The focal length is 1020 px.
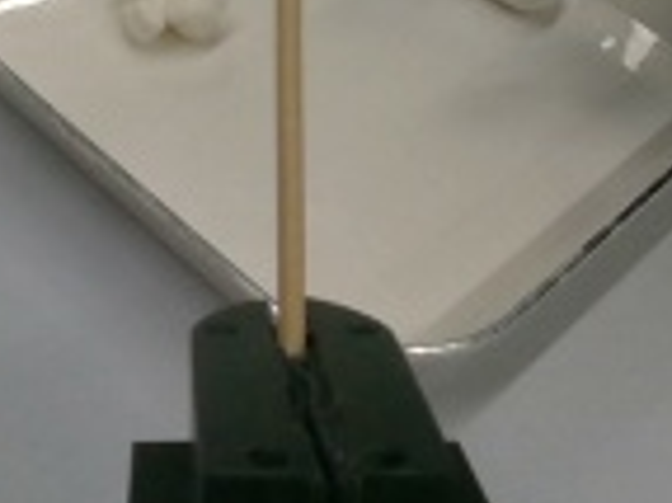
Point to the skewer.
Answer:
(289, 49)

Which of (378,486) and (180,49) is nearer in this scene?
(378,486)

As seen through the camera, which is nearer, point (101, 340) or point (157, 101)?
point (101, 340)

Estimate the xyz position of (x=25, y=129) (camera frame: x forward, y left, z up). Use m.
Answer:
(0.205, 0.064, 0.025)

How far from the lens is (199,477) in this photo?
3.07 inches

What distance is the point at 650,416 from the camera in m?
0.193

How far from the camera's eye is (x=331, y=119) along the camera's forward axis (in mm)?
221

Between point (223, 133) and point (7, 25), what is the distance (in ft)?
0.181

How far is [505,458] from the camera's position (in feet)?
0.592

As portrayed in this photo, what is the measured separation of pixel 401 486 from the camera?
7.8 cm

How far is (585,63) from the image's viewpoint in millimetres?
250

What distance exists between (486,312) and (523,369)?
13 mm

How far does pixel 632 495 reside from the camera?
18.1cm

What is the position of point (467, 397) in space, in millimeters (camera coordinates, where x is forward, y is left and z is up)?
(187, -23, -26)

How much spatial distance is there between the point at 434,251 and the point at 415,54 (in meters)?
0.058

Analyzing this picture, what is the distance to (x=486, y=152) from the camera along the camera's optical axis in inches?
8.86

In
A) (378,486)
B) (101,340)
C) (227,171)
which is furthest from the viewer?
(227,171)

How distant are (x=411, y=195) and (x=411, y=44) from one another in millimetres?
46
